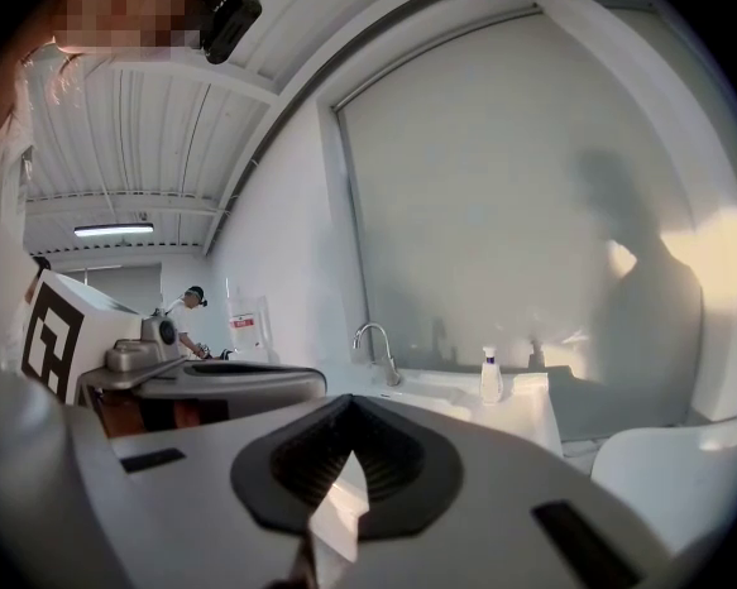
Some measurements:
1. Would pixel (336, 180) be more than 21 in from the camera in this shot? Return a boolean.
true
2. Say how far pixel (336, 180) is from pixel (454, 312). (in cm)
89.0 cm
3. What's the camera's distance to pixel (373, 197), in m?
0.907 m
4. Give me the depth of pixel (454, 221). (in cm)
68.4 cm
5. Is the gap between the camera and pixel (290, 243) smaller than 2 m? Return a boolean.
true
